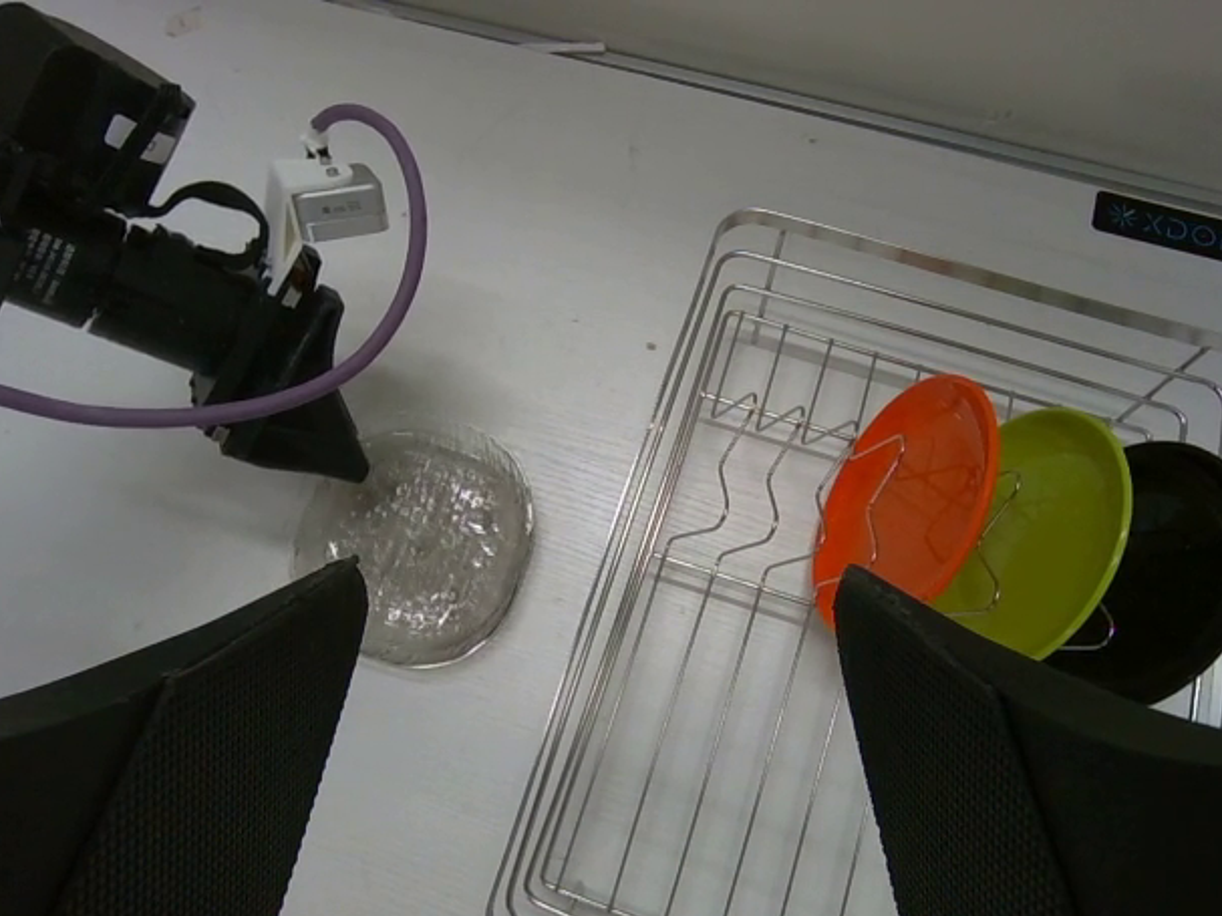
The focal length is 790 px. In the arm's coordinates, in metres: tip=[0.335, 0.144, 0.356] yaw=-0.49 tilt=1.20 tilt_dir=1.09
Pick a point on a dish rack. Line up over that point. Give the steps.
Dish rack: pixel (695, 830)
Spot straight below the gripper: (639, 695)
Gap right in the image ≈ 0.032 m
Gap up in the image ≈ -0.076 m
Image right, in the arm's axes = (cos(yaw), sin(yaw)) = (cos(-0.49), sin(-0.49)) = (0.882, -0.471)
Image up, in the arm's axes = (-sin(yaw), cos(yaw)) = (0.471, 0.882)
Move = gap right · image right + gap up · image up = 0.032 · (0.882, -0.471) + (-0.076) · (0.471, 0.882) = (-0.008, -0.082) m
New position = tip + move = (0.335, 0.144) + (-0.008, -0.082) = (0.327, 0.062) m
Length of the move = √((-0.008)² + (-0.082)²) = 0.082 m
Lined up to begin with (within 0.02 m)? 0.082 ≥ 0.02, so no
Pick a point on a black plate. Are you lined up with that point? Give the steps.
Black plate: pixel (1178, 598)
Spot straight below the gripper: (639, 695)
Gap right in the image ≈ 0.256 m
Gap up in the image ≈ 0.037 m
Image right, in the arm's axes = (cos(yaw), sin(yaw)) = (cos(-0.49), sin(-0.49)) = (0.882, -0.471)
Image up, in the arm's axes = (-sin(yaw), cos(yaw)) = (0.471, 0.882)
Move = gap right · image right + gap up · image up = 0.256 · (0.882, -0.471) + 0.037 · (0.471, 0.882) = (0.243, -0.088) m
New position = tip + move = (0.335, 0.144) + (0.243, -0.088) = (0.578, 0.056) m
Length of the move = √(0.243² + (-0.088)²) = 0.258 m
Lined up (within 0.02 m)? 0.258 ≥ 0.02, so no
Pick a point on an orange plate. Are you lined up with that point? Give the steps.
Orange plate: pixel (923, 462)
Spot straight below the gripper: (639, 695)
Gap right in the image ≈ 0.153 m
Gap up in the image ≈ 0.117 m
Image right, in the arm's axes = (cos(yaw), sin(yaw)) = (cos(-0.49), sin(-0.49)) = (0.882, -0.471)
Image up, in the arm's axes = (-sin(yaw), cos(yaw)) = (0.471, 0.882)
Move = gap right · image right + gap up · image up = 0.153 · (0.882, -0.471) + 0.117 · (0.471, 0.882) = (0.190, 0.031) m
New position = tip + move = (0.335, 0.144) + (0.190, 0.031) = (0.525, 0.175) m
Length of the move = √(0.190² + 0.031²) = 0.193 m
Lined up (within 0.02 m)? 0.193 ≥ 0.02, so no
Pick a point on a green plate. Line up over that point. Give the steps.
Green plate: pixel (1053, 544)
Spot straight below the gripper: (639, 695)
Gap right in the image ≈ 0.206 m
Gap up in the image ≈ 0.066 m
Image right, in the arm's axes = (cos(yaw), sin(yaw)) = (cos(-0.49), sin(-0.49)) = (0.882, -0.471)
Image up, in the arm's axes = (-sin(yaw), cos(yaw)) = (0.471, 0.882)
Move = gap right · image right + gap up · image up = 0.206 · (0.882, -0.471) + 0.066 · (0.471, 0.882) = (0.213, -0.039) m
New position = tip + move = (0.335, 0.144) + (0.213, -0.039) = (0.548, 0.105) m
Length of the move = √(0.213² + (-0.039)²) = 0.217 m
Lined up to begin with (within 0.02 m)? 0.217 ≥ 0.02, so no
